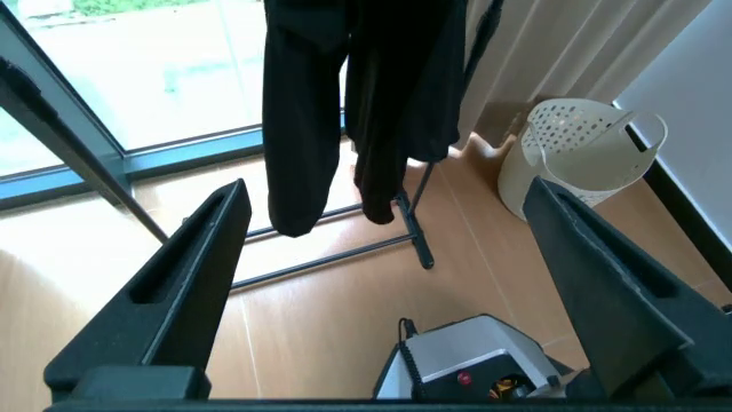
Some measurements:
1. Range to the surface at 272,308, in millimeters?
Somewhere near 1206mm.
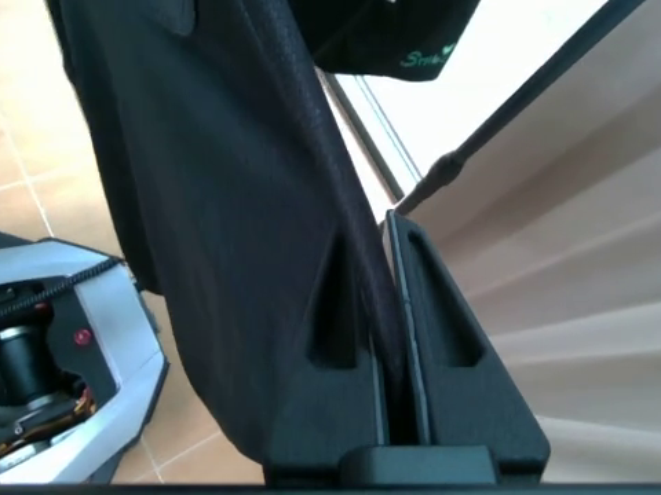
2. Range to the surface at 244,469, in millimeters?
Somewhere near 1126mm.
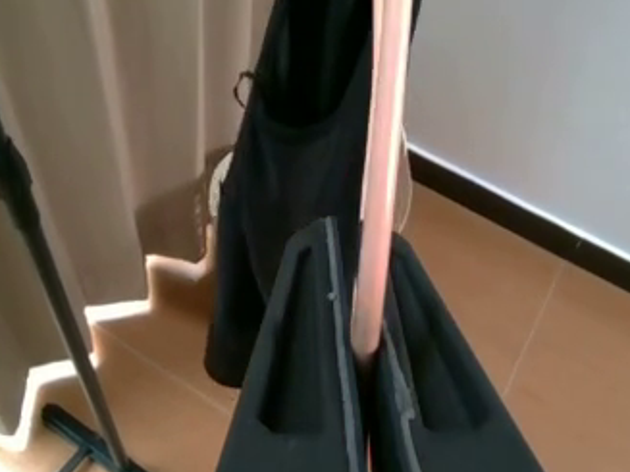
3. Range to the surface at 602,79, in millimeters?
Somewhere near 1371mm.
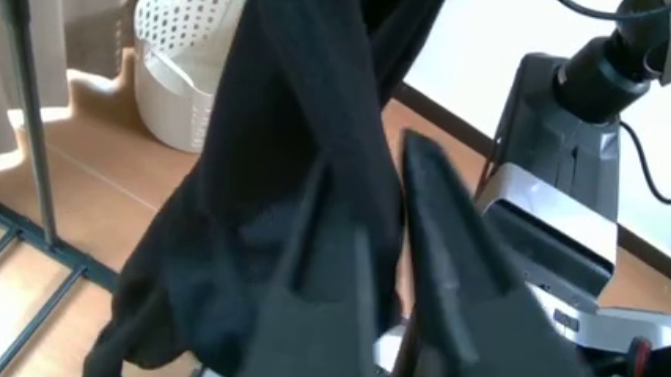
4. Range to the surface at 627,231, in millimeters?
Somewhere near 1869mm.
